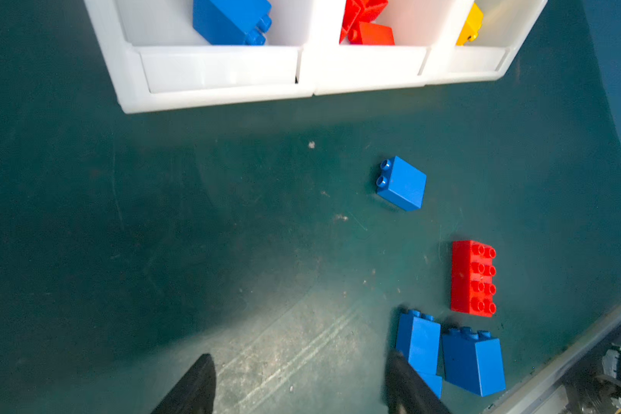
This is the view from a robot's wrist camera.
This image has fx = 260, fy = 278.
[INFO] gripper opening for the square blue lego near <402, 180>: 0.04 m
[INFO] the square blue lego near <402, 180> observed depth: 0.22 m
